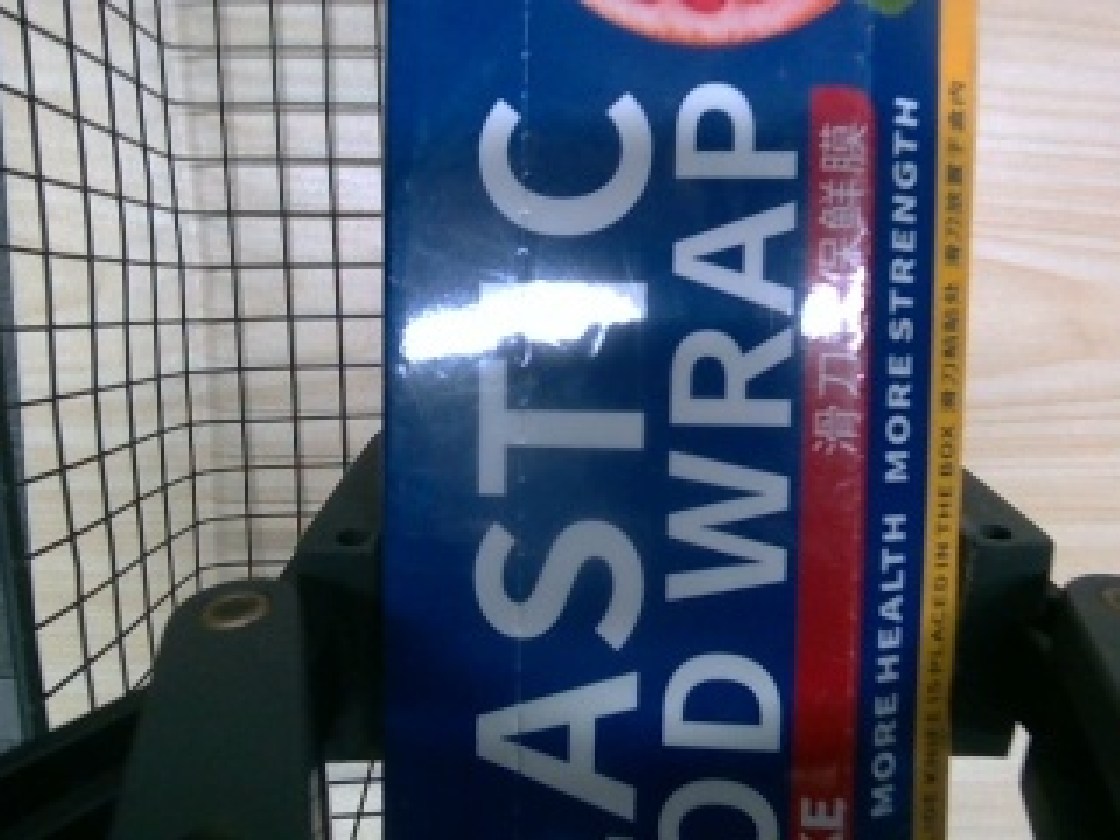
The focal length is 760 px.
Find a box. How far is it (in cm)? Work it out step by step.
Pixel: (684, 169)
Endpoints: (386, 420), (957, 420)
Apparent size = 957 - 386 = 571 px
Physical size ~ 5.2 cm
Depth = focal length * physical size / apparent size = 760 * 5.2 / 571 = 6.9 cm
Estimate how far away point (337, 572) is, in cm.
7.7
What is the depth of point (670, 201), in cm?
6.6
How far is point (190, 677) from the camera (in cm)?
6.2
